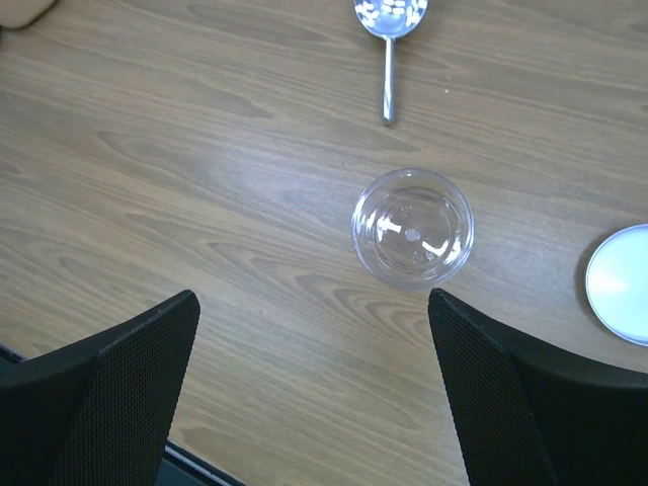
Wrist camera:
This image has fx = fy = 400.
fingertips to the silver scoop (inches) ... 10
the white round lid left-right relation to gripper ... right
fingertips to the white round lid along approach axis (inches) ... 3
